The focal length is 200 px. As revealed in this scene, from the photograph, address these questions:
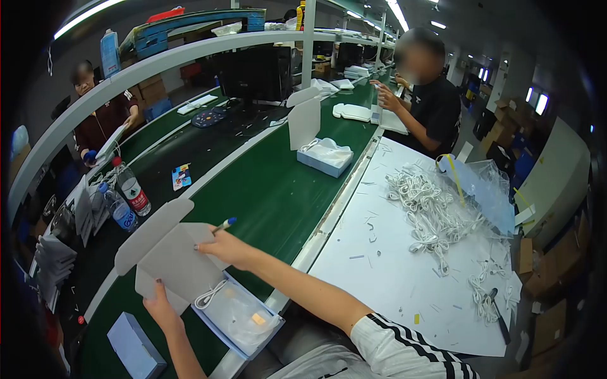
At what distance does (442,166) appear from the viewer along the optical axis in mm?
647

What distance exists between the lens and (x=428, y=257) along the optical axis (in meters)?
0.460

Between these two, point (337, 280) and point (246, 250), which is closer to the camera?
point (246, 250)

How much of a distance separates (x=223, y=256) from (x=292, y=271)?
0.396 ft

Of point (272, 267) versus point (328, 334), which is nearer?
point (272, 267)

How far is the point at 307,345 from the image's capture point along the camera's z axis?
446 mm

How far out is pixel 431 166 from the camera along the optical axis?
73.3cm

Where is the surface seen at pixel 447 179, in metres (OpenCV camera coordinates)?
(0.578, -0.070, 0.650)

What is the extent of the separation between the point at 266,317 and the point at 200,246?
0.602 feet

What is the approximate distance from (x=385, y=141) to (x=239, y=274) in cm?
79.6

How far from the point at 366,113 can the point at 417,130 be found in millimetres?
319

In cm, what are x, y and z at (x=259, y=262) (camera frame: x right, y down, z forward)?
(-8.0, 11.2, 31.2)

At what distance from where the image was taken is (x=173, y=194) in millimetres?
545

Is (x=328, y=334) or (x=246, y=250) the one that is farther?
(x=328, y=334)

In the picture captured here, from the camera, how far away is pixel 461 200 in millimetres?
582

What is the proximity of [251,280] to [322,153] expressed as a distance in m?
0.471

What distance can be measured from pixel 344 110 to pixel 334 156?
1.641 feet

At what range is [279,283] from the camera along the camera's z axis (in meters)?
0.312

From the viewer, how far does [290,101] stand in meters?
0.529

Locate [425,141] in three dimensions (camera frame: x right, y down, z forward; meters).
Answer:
(0.566, -0.266, 0.785)

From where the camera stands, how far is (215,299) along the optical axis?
1.114 ft
